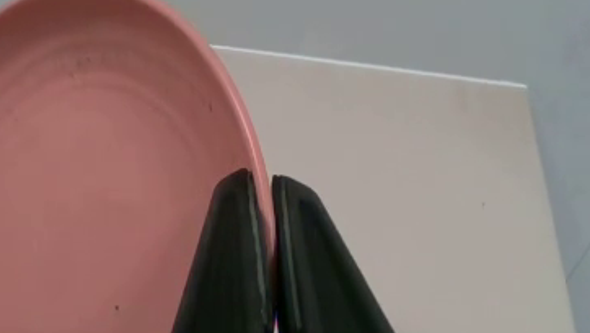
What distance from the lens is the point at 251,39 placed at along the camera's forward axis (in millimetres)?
705

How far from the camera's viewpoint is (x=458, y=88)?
677 mm

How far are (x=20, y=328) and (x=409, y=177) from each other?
44.3 centimetres

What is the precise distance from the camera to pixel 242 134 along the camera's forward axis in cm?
12.9

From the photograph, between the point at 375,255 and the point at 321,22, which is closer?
the point at 375,255

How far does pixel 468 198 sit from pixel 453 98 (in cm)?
16.9

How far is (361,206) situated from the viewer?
0.522 m

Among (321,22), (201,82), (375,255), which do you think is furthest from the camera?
(321,22)

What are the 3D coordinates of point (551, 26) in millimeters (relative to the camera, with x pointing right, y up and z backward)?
(278, 152, -643)

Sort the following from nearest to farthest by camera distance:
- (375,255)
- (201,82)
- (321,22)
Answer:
(201,82) < (375,255) < (321,22)

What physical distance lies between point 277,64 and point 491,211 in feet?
1.050

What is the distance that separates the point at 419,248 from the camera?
49.0 cm

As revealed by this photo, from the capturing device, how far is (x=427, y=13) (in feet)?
2.139

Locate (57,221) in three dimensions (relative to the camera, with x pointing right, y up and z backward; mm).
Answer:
(-78, -18, -167)

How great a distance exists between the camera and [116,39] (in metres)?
0.162

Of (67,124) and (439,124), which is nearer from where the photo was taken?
(67,124)

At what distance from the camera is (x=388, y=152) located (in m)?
0.581

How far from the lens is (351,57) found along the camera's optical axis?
701 millimetres

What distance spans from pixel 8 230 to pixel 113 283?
5.0 centimetres

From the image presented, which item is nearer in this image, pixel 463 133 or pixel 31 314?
pixel 31 314

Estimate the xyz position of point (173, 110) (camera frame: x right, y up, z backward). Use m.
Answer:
(-0.036, 0.016, -0.154)

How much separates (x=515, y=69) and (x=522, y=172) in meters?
0.169

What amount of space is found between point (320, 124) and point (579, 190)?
394 millimetres
